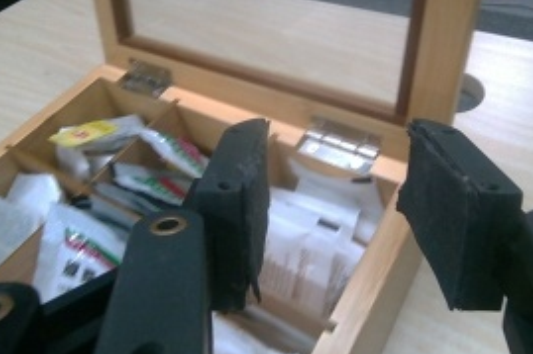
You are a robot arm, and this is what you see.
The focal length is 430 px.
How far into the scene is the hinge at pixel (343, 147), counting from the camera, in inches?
8.3 inches.
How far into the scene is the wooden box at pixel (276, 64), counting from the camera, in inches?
9.0 inches.
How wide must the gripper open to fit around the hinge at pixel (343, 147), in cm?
2.0 centimetres.
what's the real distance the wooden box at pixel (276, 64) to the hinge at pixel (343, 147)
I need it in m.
0.058 metres.
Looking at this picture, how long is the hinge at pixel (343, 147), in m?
0.039 metres.
